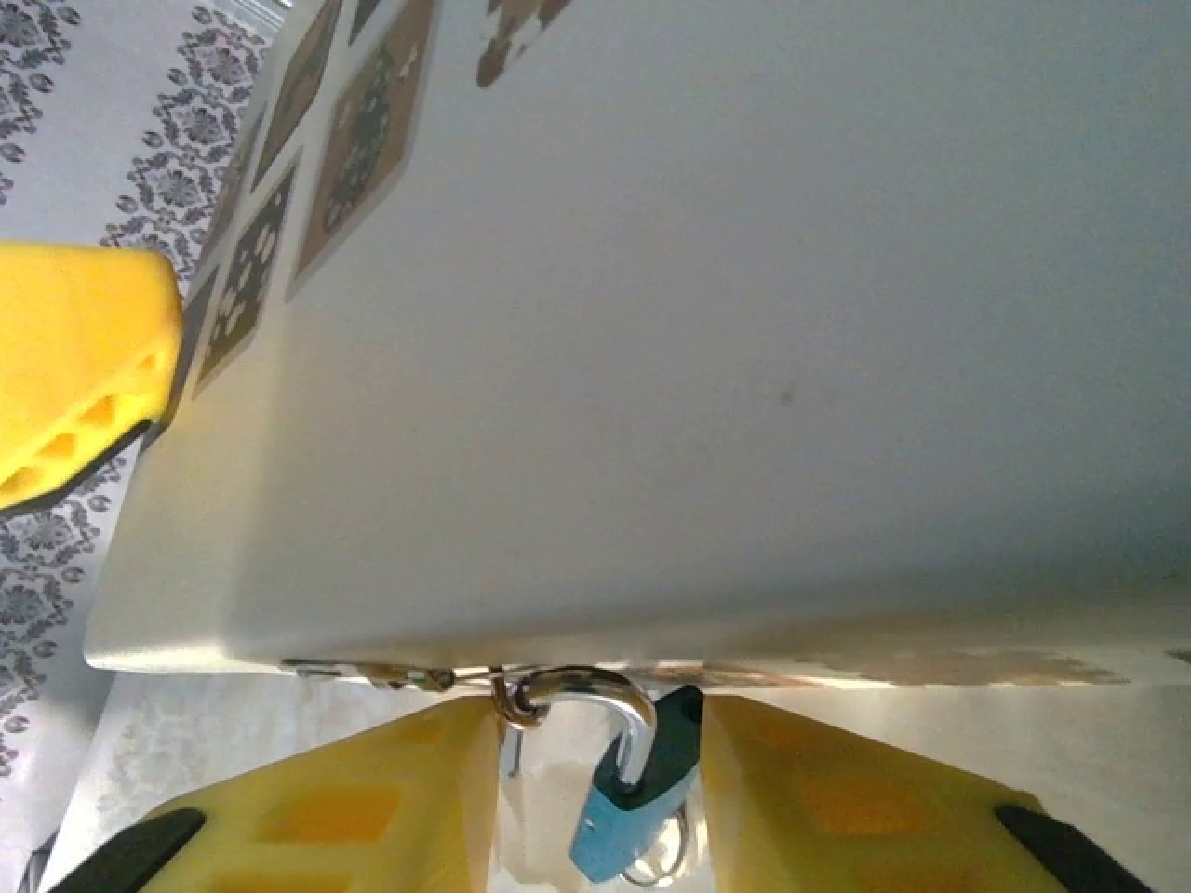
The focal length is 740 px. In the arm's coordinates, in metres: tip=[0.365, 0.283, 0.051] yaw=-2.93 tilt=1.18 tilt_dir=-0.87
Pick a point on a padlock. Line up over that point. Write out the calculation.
Padlock: pixel (633, 802)
Spot straight below the gripper: (600, 730)
Offset right in the picture ~ -0.007 m, ignoring height (the point only appears right of the landing spot because of the viewpoint)
Offset up in the picture ~ -0.008 m
Picture right, in the arm's axes = (cos(yaw), sin(yaw)) = (cos(-2.93), sin(-2.93)) = (-0.978, -0.210)
Picture up, in the arm's axes = (-sin(yaw), cos(yaw)) = (0.210, -0.978)
Move = offset right * picture right + offset up * picture up = -0.007 * (-0.978, -0.210) + (-0.008) * (0.210, -0.978) = (0.005, 0.009) m
Goal = tip + move = (0.365, 0.283) + (0.005, 0.009) = (0.370, 0.292) m
Distance to move = sqrt(0.005**2 + 0.009**2) = 0.010 m
Lined up already (within 0.02 m)? 0.010 < 0.02, so yes
